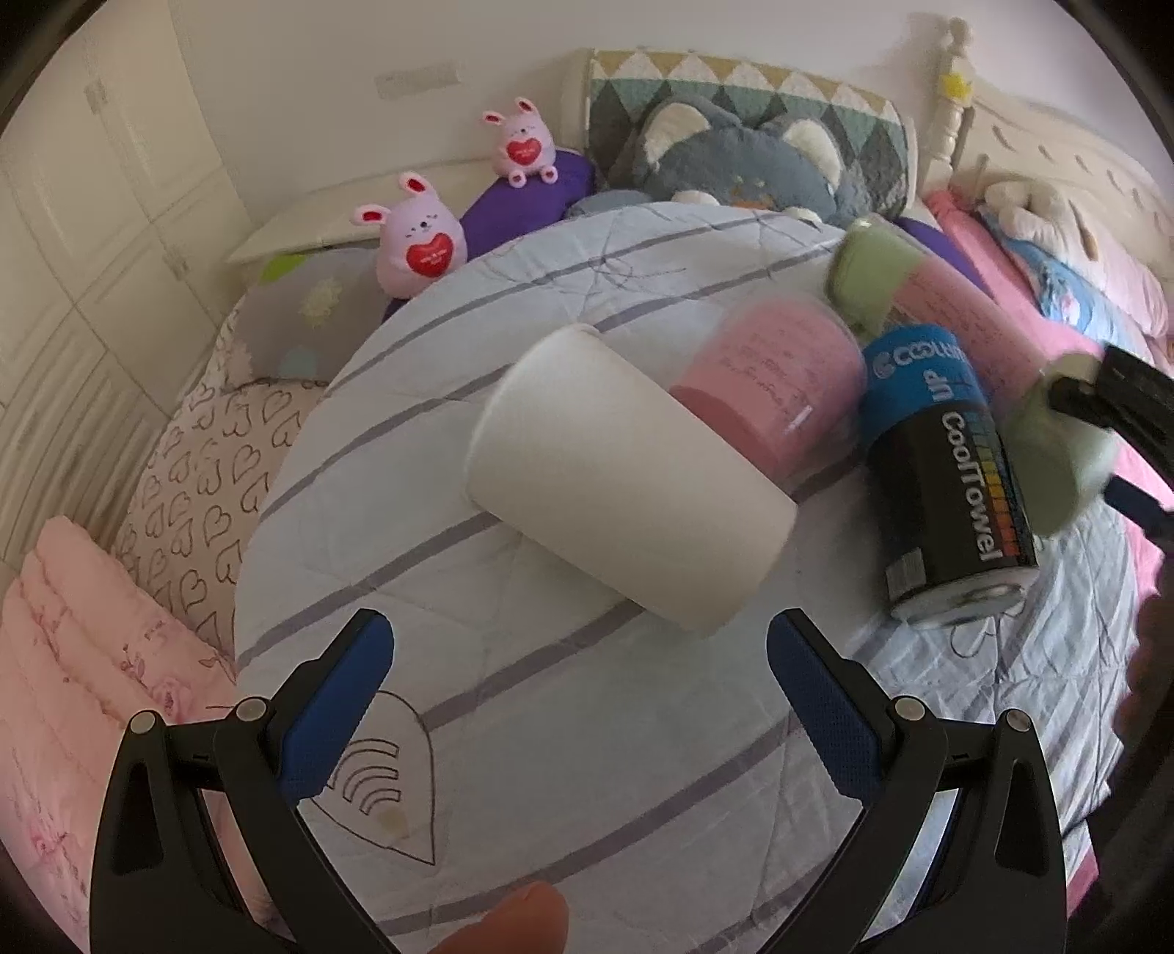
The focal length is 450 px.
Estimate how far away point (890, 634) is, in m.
0.138
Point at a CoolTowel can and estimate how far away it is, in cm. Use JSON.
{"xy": [960, 551], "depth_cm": 10.1}
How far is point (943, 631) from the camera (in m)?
0.134
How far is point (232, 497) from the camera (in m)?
0.719
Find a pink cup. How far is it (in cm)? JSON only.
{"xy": [776, 379], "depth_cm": 13.7}
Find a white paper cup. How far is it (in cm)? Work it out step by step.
Location: (585, 455)
Endpoints: (498, 386), (748, 596)
Apparent size = √((748 − 498)² + (596 − 386)²) = 326 px
Physical size ≈ 8.7 cm
Distance = focal length × physical size ÷ apparent size = 450 × 8.7 ÷ 326 = 12.0 cm
